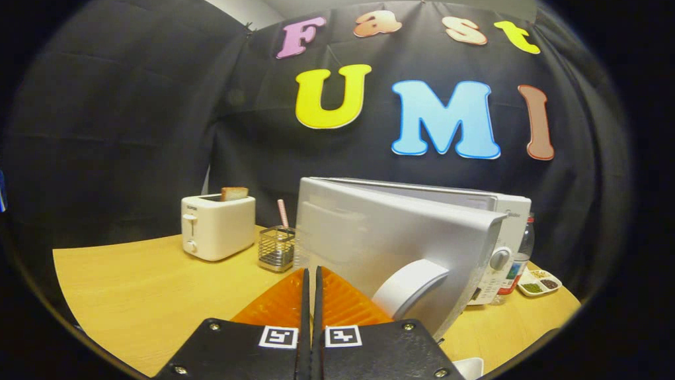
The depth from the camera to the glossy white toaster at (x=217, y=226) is 42.6 cm.
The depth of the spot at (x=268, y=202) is 81.4 cm.
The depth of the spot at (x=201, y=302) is 27.3 cm.
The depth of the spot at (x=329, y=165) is 72.2 cm.
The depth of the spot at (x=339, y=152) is 70.8 cm.
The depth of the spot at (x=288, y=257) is 44.9 cm.
